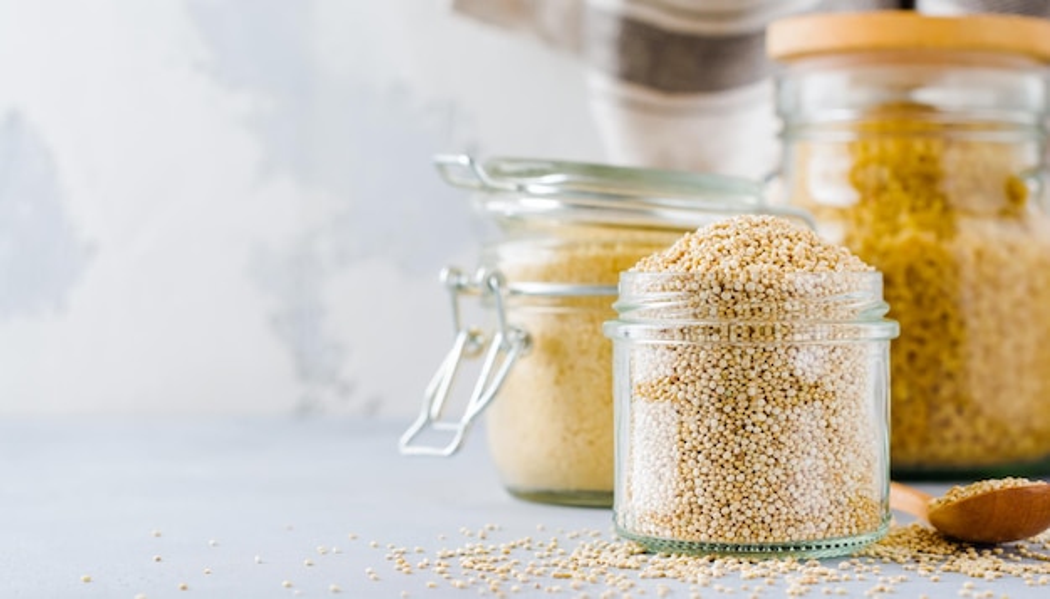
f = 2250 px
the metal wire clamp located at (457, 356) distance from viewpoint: 0.647 m.
